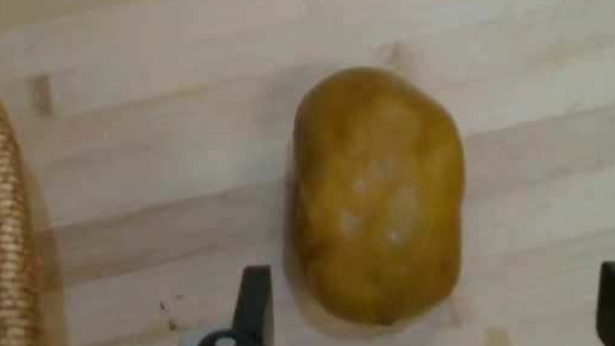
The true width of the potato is 6 cm.
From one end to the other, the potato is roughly 9 cm.
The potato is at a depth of 23 cm.
